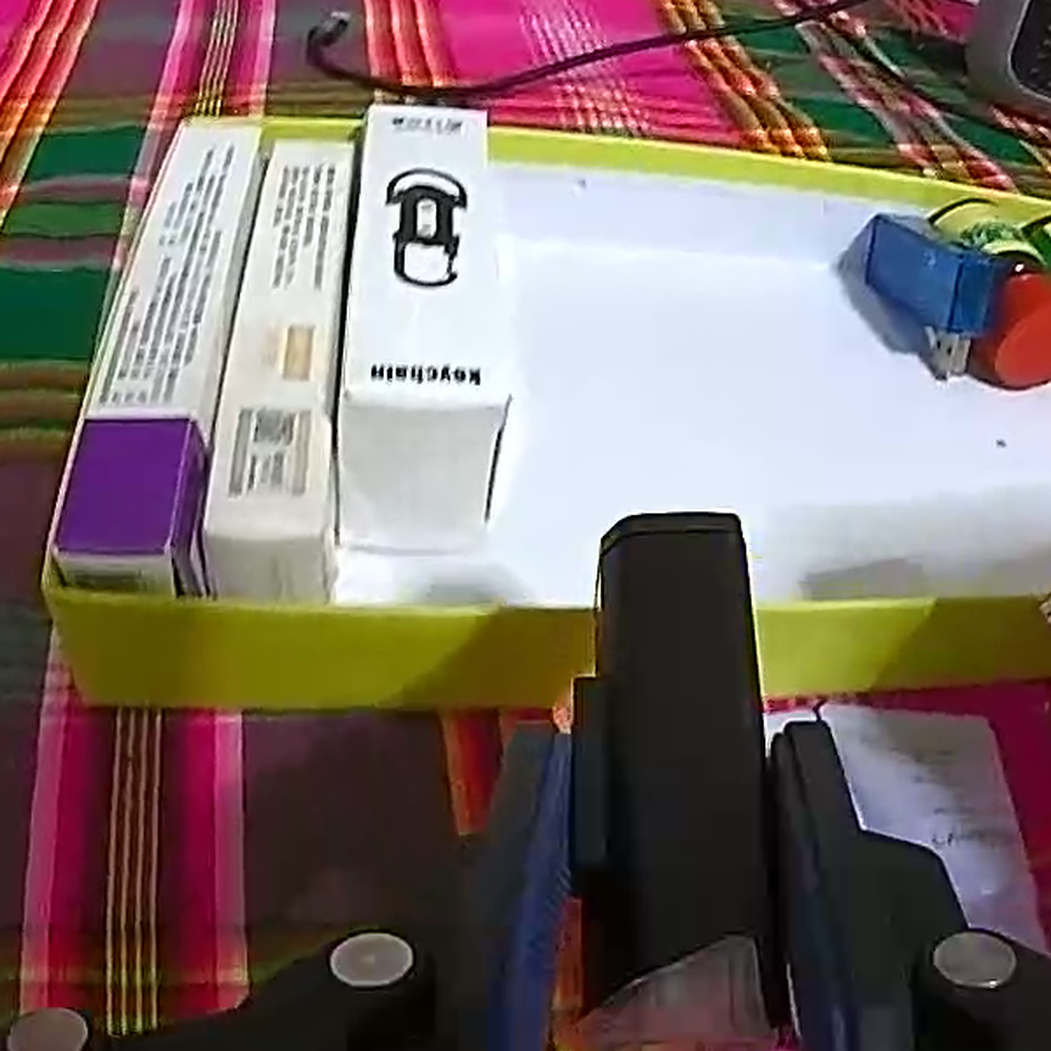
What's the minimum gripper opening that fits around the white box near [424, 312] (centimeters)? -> Best guess: 3.2 cm.
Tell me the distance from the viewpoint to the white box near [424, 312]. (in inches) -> It's about 7.7 in away.
